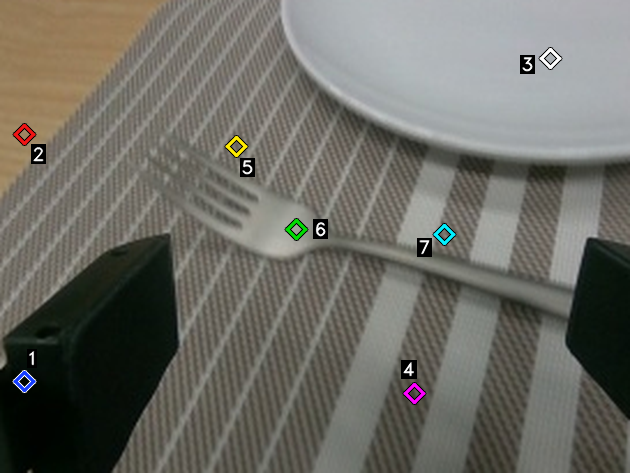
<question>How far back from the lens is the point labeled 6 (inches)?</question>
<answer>Roughly 6.5 inches from the viewpoint.</answer>
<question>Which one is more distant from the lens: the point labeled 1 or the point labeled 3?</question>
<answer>That's the point labeled 3.</answer>
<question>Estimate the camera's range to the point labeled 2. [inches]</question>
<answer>I'd estimate 8.5 inches.</answer>
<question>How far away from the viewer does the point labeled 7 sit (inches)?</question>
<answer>Around 6.3 inches.</answer>
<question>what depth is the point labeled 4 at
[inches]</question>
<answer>Looks like 5.3 inches.</answer>
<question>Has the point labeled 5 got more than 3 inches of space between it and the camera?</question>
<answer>Yep</answer>
